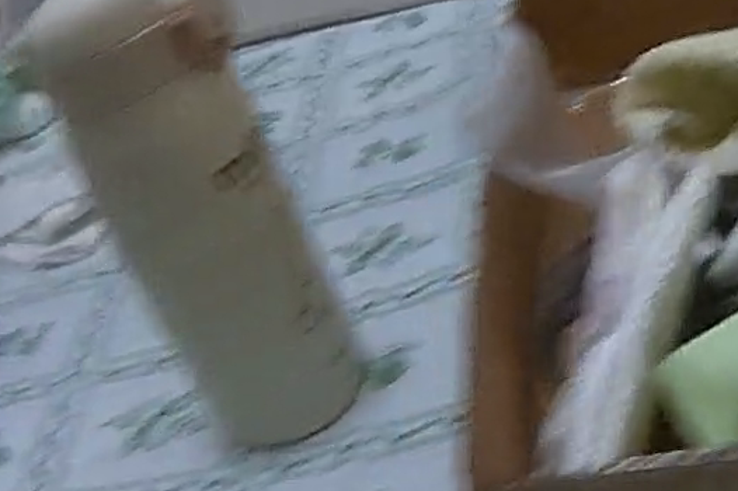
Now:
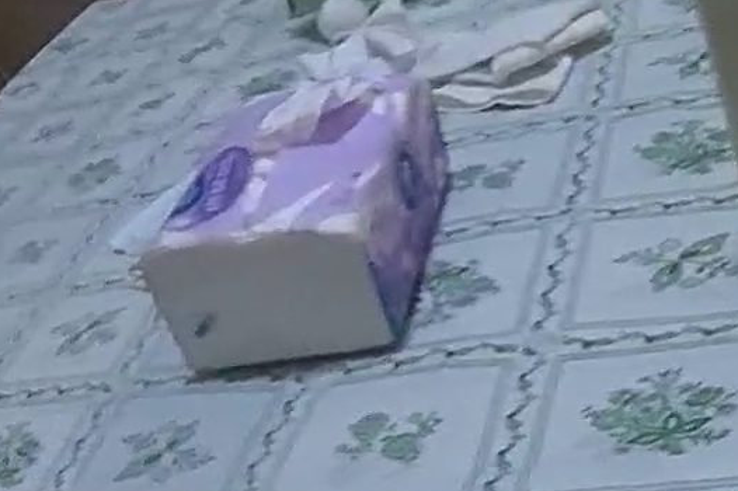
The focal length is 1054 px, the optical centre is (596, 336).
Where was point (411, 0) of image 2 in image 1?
[1, 150]
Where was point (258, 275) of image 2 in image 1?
out of view
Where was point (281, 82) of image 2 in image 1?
out of view
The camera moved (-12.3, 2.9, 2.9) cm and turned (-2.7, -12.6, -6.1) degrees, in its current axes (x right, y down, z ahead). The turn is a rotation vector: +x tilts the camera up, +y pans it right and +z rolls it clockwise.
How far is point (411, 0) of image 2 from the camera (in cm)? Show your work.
In image 1: (1, 150)
Lens distortion: too large to triangulate
Depth by eye ≈ 71.5 cm
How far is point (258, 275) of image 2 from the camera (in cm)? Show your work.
In image 1: out of view, so can't triangulate
Depth by eye ≈ 38.3 cm
